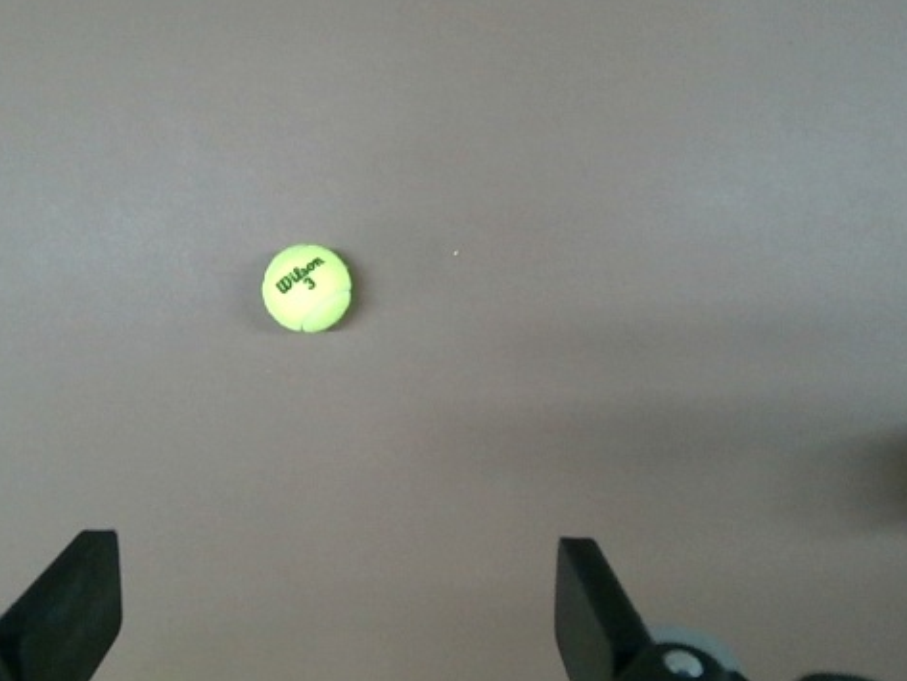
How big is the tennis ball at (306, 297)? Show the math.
Physical size ≈ 6.6 cm
Edge pixels: (306, 244), (306, 330)
Apparent size = 330 − 244 = 86 px
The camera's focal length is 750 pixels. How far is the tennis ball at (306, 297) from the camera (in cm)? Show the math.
Distance from the camera = focal length × physical size / apparent size = 750 × 6.6 / 86 = 57.6 cm
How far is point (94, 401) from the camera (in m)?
0.624
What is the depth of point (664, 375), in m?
0.615
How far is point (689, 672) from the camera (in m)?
0.104
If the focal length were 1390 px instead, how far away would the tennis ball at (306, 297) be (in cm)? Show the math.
Distance from the camera = focal length × physical size / apparent size = 1390 × 6.6 / 86 = 106.7 cm
